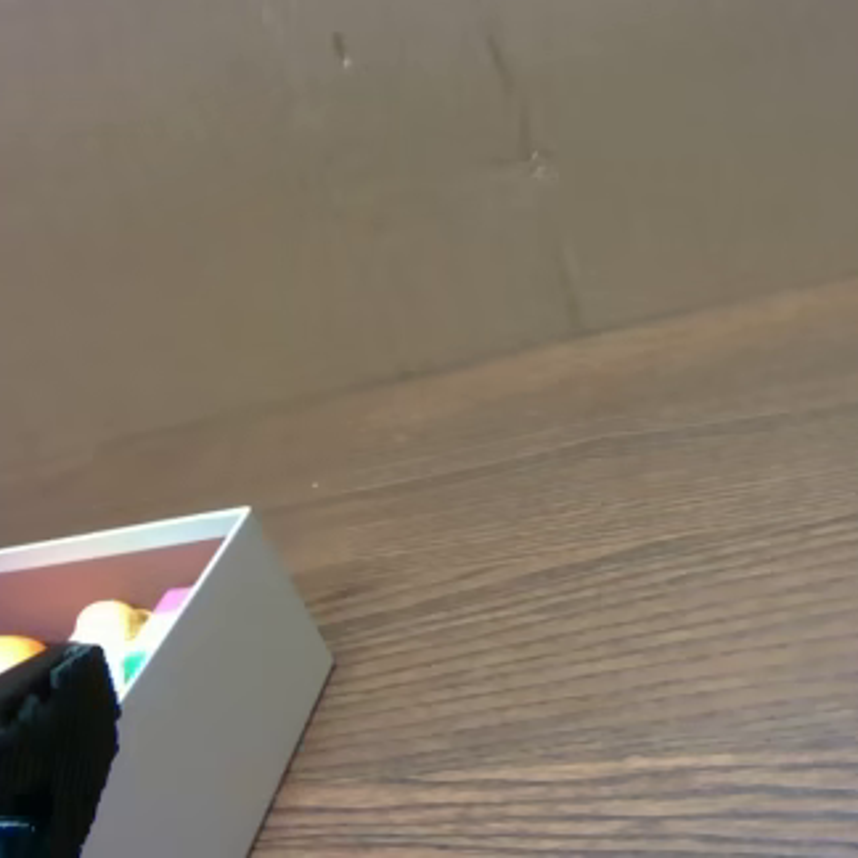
How far left or right of the fingertips is the container located at (242, 673)? Tell me briefly.
104 mm to the left or so.

Tell me how much farther the gripper must advance to line up with the container located at (242, 673). Tell me briefly.
Roughly 181 mm ahead of the tips.

